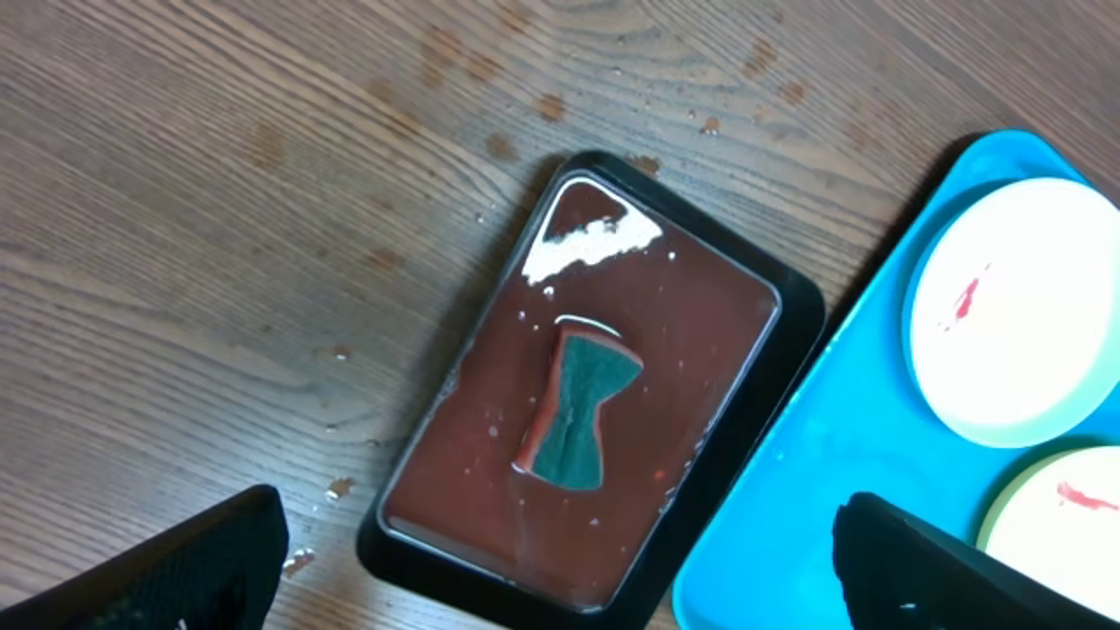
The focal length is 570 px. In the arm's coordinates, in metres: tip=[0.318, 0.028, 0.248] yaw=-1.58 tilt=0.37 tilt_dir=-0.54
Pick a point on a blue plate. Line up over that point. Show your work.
Blue plate: at (858, 438)
Where the gripper would land: (480, 314)
Gap right in the picture ~ 0.265 m
Gap up in the picture ~ -0.092 m
Picture right, in the arm's axes = (cos(yaw), sin(yaw)) = (cos(-1.58), sin(-1.58)) = (-0.009, -1.000)
Picture up, in the arm's axes = (-sin(yaw), cos(yaw)) = (1.000, -0.009)
Move = gap right * picture right + gap up * picture up = 0.265 * (-0.009, -1.000) + (-0.092) * (1.000, -0.009) = (-0.094, -0.264) m
Target = tip + move = (0.318, 0.028) + (-0.094, -0.264) = (0.224, -0.236) m
Distance to move = sqrt((-0.094)**2 + (-0.264)**2) = 0.280 m
Lined up to begin with (within 0.02 m)? 0.280 >= 0.02, so no
